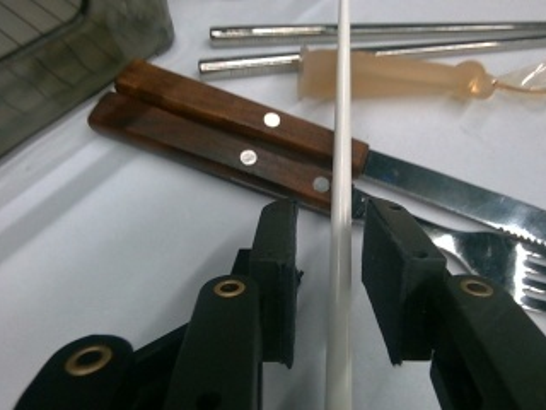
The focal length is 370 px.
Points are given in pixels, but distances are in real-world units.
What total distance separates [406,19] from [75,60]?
0.149 m

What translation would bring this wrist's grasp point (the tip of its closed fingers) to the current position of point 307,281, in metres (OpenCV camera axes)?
(-0.006, 0.018, 0.006)

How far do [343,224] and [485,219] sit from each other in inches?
2.55

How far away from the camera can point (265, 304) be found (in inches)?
2.93

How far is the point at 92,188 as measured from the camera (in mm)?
132

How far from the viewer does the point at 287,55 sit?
0.157 meters

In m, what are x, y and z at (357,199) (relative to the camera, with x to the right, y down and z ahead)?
(0.029, -0.002, 0.125)

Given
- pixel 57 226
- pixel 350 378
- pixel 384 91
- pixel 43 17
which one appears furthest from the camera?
pixel 43 17

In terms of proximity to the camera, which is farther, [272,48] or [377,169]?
[272,48]

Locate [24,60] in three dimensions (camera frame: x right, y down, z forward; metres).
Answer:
(-0.077, -0.045, 0.119)

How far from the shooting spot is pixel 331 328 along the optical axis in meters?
0.086

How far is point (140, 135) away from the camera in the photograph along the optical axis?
0.433 ft

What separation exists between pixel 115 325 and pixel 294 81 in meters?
0.114

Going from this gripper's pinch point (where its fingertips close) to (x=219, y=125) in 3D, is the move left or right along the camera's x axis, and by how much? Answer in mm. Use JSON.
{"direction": "left", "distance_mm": 37}

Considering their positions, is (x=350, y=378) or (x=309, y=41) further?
(x=309, y=41)

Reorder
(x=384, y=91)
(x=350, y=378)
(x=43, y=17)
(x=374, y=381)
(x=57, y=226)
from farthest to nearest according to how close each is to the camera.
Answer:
(x=43, y=17)
(x=384, y=91)
(x=57, y=226)
(x=374, y=381)
(x=350, y=378)

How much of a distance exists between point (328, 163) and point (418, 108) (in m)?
0.054

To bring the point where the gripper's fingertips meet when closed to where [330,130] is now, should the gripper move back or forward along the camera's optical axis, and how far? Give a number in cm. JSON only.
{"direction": "forward", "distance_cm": 2.2}

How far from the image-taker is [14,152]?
136 mm

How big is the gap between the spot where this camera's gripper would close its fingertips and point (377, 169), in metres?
0.035

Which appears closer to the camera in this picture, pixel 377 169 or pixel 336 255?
pixel 336 255

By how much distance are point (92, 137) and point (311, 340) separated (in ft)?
0.353

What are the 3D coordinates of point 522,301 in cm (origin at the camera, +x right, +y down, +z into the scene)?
(8.1, 3.1, 11.4)

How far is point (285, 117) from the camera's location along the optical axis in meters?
0.136

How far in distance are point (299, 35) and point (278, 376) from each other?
0.461 feet

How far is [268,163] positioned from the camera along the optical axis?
128 millimetres

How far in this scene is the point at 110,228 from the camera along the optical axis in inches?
4.92
